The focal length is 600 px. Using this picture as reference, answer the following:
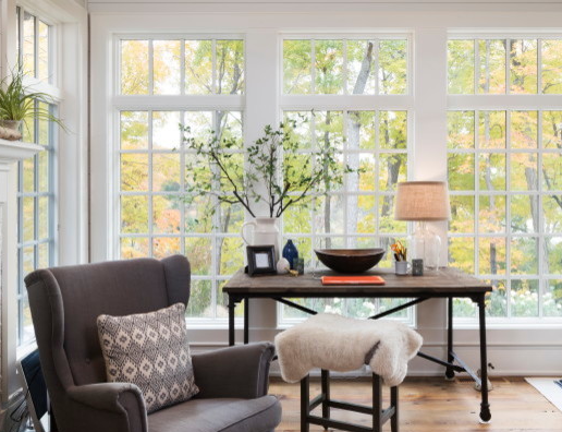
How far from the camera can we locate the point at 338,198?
4.23 m

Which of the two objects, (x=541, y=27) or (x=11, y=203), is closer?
(x=11, y=203)

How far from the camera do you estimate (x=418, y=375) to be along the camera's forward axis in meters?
4.06

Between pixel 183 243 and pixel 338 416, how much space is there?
167 centimetres

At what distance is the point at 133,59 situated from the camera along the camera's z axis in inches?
170

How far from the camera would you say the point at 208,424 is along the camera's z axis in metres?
2.12

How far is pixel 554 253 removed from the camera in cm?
414

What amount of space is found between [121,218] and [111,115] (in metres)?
0.72

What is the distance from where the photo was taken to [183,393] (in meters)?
2.44

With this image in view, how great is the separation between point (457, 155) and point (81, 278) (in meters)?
2.75

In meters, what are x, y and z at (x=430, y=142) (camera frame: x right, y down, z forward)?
(1.04, -0.51, 4.10)

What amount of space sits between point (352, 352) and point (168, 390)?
833 mm

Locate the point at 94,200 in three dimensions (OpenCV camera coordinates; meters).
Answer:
(-1.27, -0.10, 4.18)

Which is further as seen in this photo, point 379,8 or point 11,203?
point 379,8

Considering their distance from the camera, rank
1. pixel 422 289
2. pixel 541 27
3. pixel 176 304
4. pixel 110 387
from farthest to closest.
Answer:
1. pixel 541 27
2. pixel 422 289
3. pixel 176 304
4. pixel 110 387

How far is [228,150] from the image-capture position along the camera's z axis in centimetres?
425

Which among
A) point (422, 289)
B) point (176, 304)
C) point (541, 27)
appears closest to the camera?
point (176, 304)

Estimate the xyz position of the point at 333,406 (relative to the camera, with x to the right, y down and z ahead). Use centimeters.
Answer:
(27, 97, 299)

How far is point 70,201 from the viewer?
401cm

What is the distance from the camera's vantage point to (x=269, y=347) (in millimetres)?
2492

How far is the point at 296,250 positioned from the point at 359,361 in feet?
4.01

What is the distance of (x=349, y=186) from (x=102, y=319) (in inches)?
89.8

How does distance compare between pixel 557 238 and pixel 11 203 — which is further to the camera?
pixel 557 238
